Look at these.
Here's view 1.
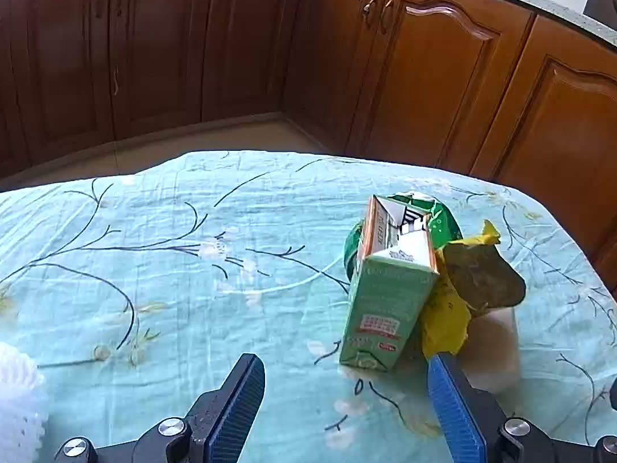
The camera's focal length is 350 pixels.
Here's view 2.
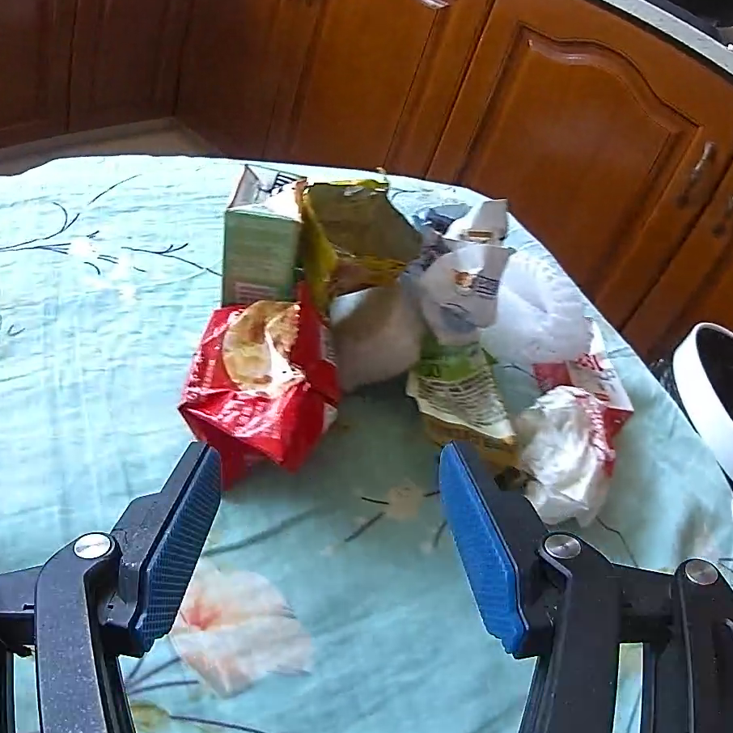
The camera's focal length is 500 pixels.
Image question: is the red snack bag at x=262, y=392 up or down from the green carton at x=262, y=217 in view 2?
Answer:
Down
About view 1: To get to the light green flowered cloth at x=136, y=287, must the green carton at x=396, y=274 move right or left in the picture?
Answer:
Left
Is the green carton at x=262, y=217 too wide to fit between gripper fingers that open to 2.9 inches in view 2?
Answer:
No
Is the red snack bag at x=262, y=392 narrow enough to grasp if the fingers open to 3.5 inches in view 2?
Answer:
Yes
